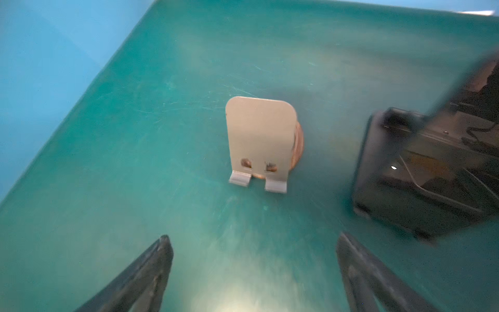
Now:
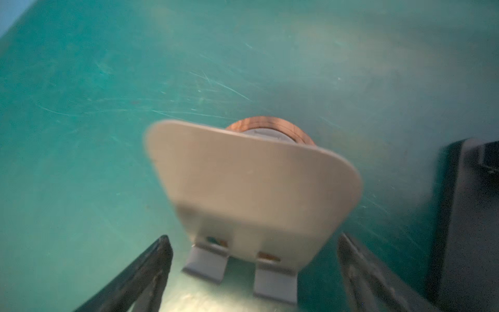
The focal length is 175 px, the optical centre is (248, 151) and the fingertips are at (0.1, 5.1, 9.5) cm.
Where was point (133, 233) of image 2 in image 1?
[198, 171]
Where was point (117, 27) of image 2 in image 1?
[176, 60]
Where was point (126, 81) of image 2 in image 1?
[185, 92]
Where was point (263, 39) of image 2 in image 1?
[266, 63]
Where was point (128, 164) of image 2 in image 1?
[191, 137]
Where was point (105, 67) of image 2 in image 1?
[171, 84]
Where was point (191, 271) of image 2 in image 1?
[232, 182]
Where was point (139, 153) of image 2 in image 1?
[197, 130]
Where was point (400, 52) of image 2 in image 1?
[346, 67]
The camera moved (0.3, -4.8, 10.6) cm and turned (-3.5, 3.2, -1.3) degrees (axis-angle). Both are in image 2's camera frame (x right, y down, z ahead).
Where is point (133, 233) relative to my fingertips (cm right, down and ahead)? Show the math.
Same point in image 1: (198, 171)
Lens distortion: small
Corrected for the turn = (198, 171) rotated by (3.5, -3.2, 1.3) degrees = (187, 159)
Shift in y = 159 - 233 = -74 px
Pixels from centre = 159 - 151 = 8 px
Depth = (focal length * move down - pixels from centre * move ahead) / shift = (175 * (-4.8) - 8 * 10.6) / (-74) = (-840 - 84.8) / (-74) = -924.8 / (-74) = 12.5 cm
Right of the camera ≈ -8.2 cm
Down from the camera ≈ 5.5 cm
From the fingertips = (right, down, depth) - fingertips = (-8.2, 5.5, 12.5) - (0.1, 5.1, 9.5) = (-8.3, 0.4, 3.0) cm
Between the fingers? no
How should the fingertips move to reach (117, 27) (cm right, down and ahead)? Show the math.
Same point in image 1: (176, 60)
Lens distortion: small
Corrected for the turn = (176, 60) rotated by (3.5, -3.2, 1.3) degrees = (164, 42)
Shift in x = 164 - 117 = 47 px
Pixels from centre = 164 - 248 = -84 px
Depth = (focal length * move right - pixels from centre * move ahead) / shift = (175 * 0.3 - (-84) * 10.6) / 47 = (52.5 - (-890.4)) / 47 = 942.9 / 47 = 20.1 cm
Right of the camera ≈ -15.1 cm
Down from the camera ≈ -13.3 cm
From the fingertips = (right, down, depth) - fingertips = (-15.1, -13.3, 20.1) - (0.1, 5.1, 9.5) = (-15.2, -18.4, 10.6) cm
Between the fingers? no
